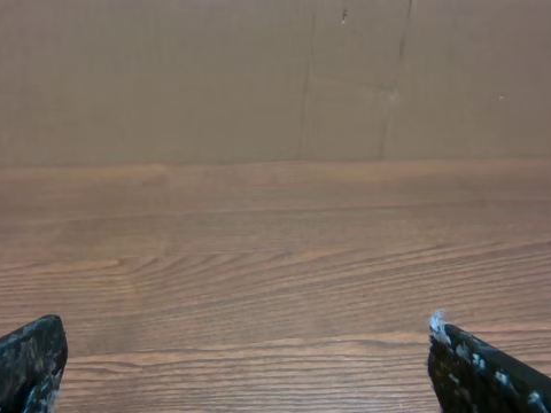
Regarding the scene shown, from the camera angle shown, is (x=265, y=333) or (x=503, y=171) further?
(x=503, y=171)

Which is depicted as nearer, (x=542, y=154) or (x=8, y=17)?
(x=8, y=17)

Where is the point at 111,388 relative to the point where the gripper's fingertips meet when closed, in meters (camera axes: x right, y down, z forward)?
(-0.110, 0.096, 0.163)

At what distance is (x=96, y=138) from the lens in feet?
1.88

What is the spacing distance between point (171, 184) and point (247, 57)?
21.9 cm

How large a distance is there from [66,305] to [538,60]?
2.518 feet

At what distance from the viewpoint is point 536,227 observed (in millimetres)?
489

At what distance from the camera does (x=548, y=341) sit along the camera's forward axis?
32.5cm

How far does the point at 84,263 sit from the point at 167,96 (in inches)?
11.60

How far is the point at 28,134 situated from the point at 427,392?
617 mm

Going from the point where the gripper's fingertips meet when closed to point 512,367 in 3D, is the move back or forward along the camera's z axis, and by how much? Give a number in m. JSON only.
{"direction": "back", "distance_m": 0.023}

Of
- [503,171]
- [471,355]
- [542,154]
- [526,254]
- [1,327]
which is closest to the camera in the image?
[471,355]

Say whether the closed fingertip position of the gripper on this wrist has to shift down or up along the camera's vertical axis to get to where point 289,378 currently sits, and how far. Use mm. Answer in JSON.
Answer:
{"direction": "down", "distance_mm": 94}

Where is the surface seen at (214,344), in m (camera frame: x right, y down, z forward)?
(-0.050, 0.112, 0.298)

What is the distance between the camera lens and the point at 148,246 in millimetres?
407

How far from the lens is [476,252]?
1.421ft

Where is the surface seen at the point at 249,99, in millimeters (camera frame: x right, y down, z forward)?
(-41, -168, 583)

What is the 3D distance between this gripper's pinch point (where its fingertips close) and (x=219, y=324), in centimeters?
23.7

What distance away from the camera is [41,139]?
1.831 feet

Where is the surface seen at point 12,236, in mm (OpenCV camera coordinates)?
(-302, 35, 407)

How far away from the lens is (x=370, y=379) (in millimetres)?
281

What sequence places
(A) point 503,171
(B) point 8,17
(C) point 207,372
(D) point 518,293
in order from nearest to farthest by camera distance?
(C) point 207,372 < (D) point 518,293 < (B) point 8,17 < (A) point 503,171

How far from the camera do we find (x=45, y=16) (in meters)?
0.48

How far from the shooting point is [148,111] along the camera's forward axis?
1.858 ft

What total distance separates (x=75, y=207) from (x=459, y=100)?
2.050 feet

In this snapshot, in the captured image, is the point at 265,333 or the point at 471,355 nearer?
the point at 471,355

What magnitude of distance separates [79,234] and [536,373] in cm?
44.4
